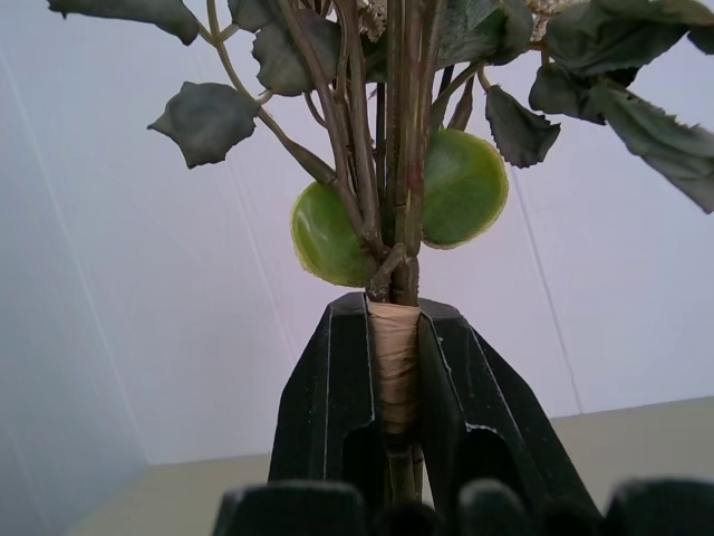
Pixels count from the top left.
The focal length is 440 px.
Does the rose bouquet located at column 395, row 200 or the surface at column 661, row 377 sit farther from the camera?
the surface at column 661, row 377
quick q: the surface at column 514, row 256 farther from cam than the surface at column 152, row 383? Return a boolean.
false
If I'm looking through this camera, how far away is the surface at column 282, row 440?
about 6.1 cm
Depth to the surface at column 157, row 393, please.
about 82.5 cm
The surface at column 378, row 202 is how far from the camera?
about 9.3 cm
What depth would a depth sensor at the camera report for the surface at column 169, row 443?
about 83.6 cm
